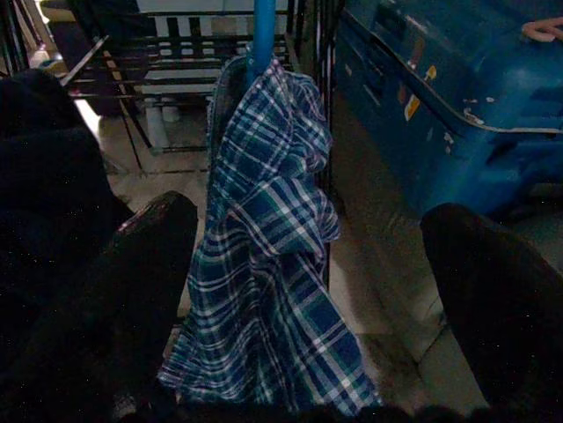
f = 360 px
Q1. Camera-wise, the point at (434, 229) or the point at (106, 273), which is closer?
1: the point at (106, 273)
2: the point at (434, 229)
A1. 1

Q2. Who is nearer to the camera, the point at (165, 244) or the point at (376, 323)?
1: the point at (376, 323)
2: the point at (165, 244)
A2. 2

Q3. How much distance separates the camera from the point at (544, 154)?
1: 22.9 centimetres
2: 40.7 centimetres
A3. 2

Q4. camera-to-point at (387, 188) minus camera-to-point at (272, 83)?
1: 22.8 centimetres
2: 40.7 centimetres
A4. 2

